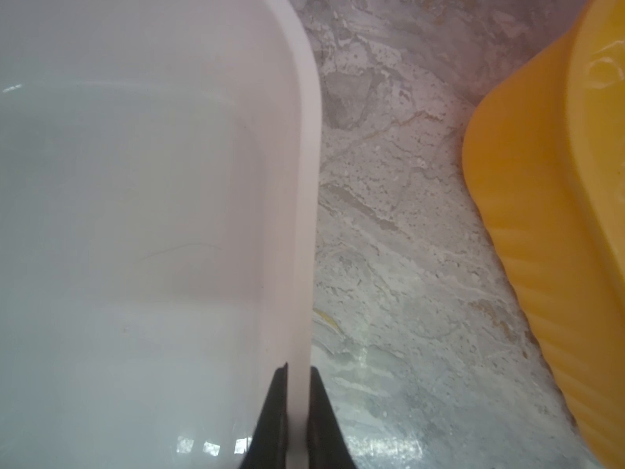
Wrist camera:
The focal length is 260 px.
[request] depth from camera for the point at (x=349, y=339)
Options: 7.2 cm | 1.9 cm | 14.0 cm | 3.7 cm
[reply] 14.0 cm
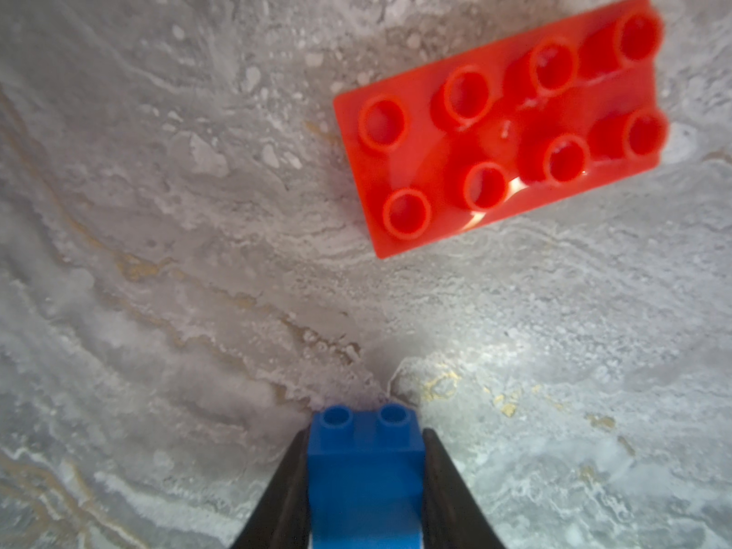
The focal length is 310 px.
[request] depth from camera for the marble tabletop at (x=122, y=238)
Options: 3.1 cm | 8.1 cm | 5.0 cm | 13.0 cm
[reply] 8.1 cm
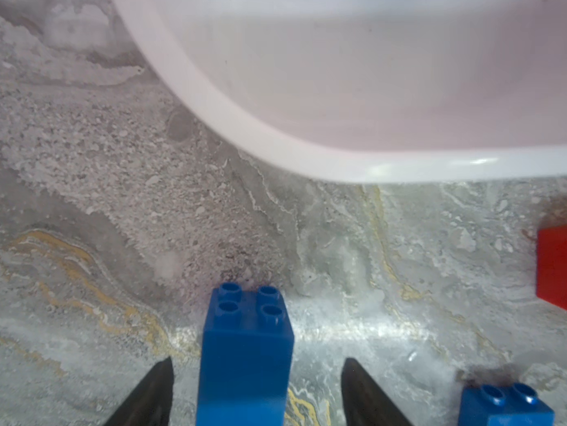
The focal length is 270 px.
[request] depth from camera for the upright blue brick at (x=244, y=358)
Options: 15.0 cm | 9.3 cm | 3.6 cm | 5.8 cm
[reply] 9.3 cm
